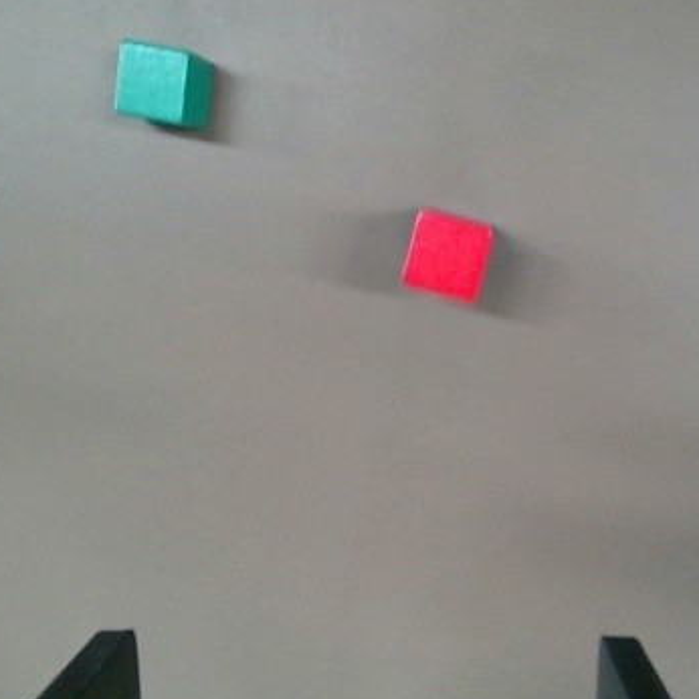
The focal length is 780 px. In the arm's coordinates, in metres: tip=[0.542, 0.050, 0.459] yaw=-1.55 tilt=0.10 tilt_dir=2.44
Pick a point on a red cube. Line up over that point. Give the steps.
Red cube: at (445, 255)
Going straight down, the gripper lands at: (449, 334)
Offset right in the image ≈ 0.001 m
Offset up in the image ≈ 0.066 m
Image right, in the arm's axes = (cos(yaw), sin(yaw)) = (cos(-1.55), sin(-1.55)) = (0.021, -1.000)
Image up, in the arm's axes = (-sin(yaw), cos(yaw)) = (1.000, 0.021)
Move = offset right · image right + offset up · image up = 0.001 · (0.021, -1.000) + 0.066 · (1.000, 0.021) = (0.066, 0.000) m
Goal = tip + move = (0.542, 0.050) + (0.066, 0.000) = (0.608, 0.050) m
Distance to move = √(0.066² + 0.000²) = 0.066 m
Lined up already (within 0.02 m)? 0.066 ≥ 0.02, so no
